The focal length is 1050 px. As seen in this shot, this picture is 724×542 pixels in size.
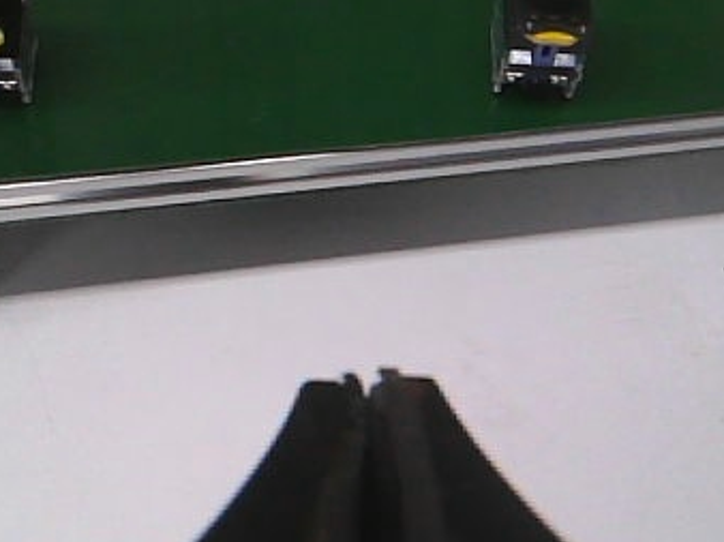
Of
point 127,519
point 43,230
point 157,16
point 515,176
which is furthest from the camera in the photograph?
point 515,176

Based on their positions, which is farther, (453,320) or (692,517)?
(453,320)

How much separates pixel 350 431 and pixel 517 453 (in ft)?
0.938

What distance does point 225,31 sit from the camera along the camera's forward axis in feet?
1.257

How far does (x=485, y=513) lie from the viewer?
88mm

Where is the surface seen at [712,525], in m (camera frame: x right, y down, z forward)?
(0.122, 0.088, 0.373)

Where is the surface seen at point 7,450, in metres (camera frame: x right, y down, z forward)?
(-0.121, 0.061, 0.366)

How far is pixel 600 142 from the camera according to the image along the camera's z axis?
379 millimetres

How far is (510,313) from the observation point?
1.350 ft

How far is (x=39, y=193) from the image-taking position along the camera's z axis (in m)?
0.346

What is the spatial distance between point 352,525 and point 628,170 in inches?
15.17

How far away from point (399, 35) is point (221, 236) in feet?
0.350

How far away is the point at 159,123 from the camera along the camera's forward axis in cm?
35.8

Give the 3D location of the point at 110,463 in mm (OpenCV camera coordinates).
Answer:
(-86, 66, 367)

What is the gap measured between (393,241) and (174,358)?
9.9 centimetres

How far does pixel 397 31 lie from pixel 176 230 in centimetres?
11.8

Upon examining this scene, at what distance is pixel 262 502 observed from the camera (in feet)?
0.296

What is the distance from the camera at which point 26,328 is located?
0.391 meters

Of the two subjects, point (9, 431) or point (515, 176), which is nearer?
point (9, 431)

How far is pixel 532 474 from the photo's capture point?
0.378 m

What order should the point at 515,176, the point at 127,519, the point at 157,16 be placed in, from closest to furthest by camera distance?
1. the point at 127,519
2. the point at 157,16
3. the point at 515,176

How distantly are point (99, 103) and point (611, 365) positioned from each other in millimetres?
212

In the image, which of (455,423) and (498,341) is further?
(498,341)
